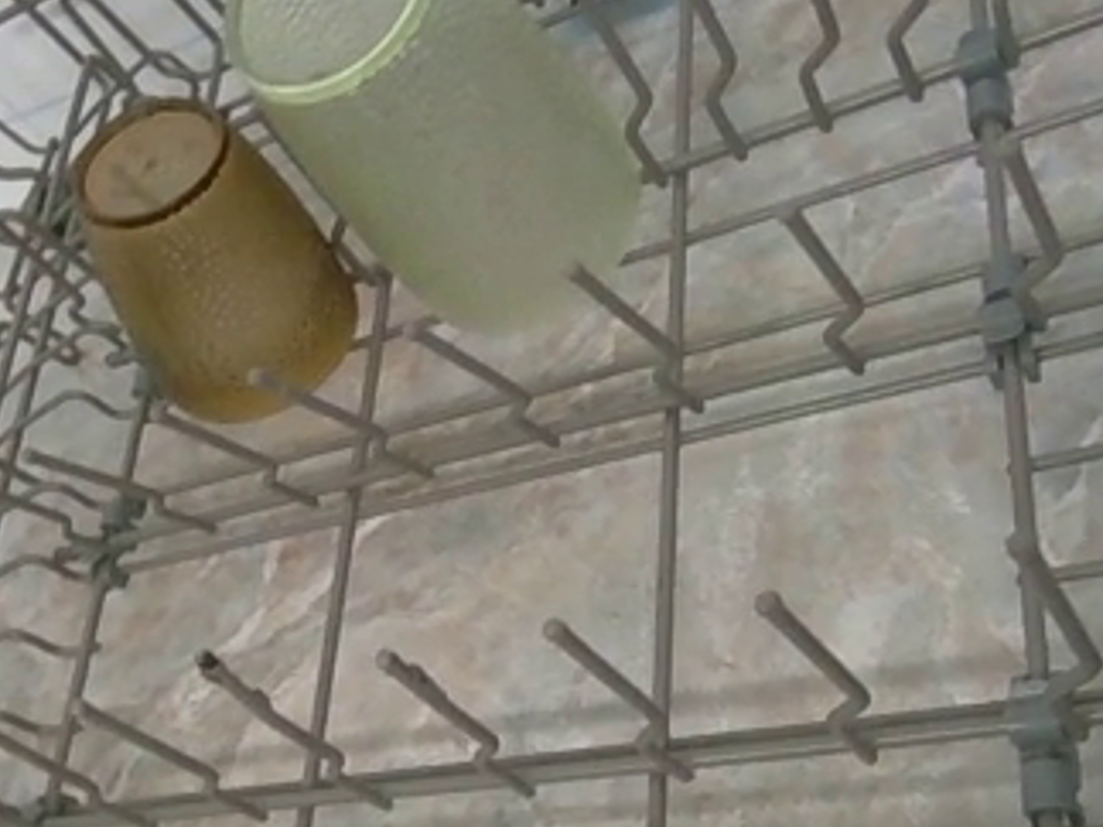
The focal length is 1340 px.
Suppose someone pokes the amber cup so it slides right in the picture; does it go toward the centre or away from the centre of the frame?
toward the centre

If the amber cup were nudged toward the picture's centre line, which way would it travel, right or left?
right

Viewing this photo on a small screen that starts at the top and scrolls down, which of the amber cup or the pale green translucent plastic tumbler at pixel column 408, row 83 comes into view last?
the amber cup

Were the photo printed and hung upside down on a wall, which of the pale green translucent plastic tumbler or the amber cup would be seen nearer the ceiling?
the amber cup

